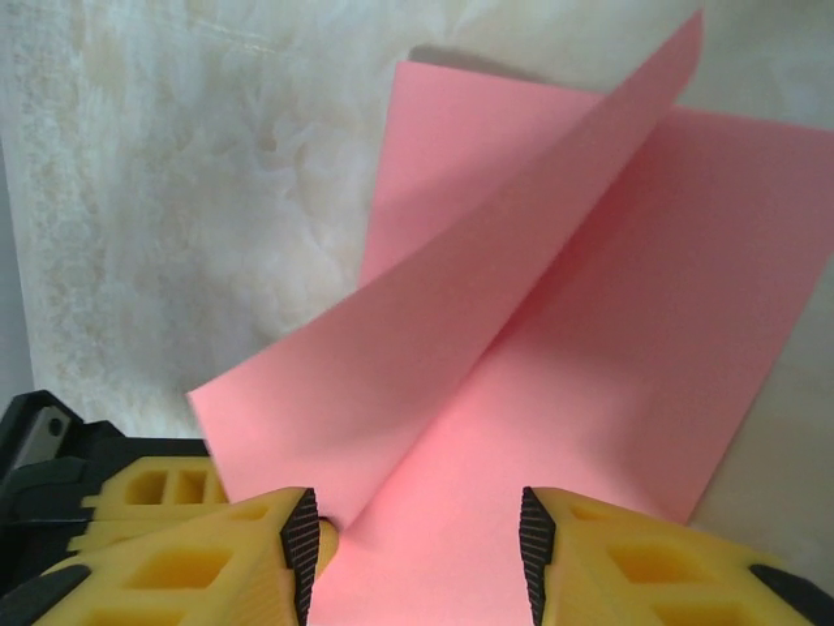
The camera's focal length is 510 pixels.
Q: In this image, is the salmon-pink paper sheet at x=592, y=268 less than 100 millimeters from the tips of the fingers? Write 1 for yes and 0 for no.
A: 1
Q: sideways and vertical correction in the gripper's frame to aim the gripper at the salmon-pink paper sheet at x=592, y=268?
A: 34 millimeters right and 37 millimeters up
